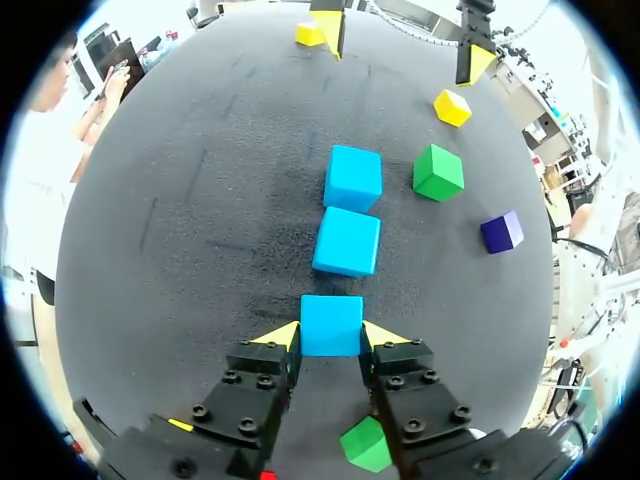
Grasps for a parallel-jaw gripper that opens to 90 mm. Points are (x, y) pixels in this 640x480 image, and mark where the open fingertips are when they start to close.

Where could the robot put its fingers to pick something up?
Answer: [[297, 239], [381, 256]]

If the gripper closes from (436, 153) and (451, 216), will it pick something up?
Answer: Yes

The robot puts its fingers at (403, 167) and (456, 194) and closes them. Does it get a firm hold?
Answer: Yes

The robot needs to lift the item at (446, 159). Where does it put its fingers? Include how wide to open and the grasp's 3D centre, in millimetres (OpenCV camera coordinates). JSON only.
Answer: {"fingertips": [[418, 149], [446, 210]], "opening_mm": 58, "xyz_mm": [85, -54, 153]}

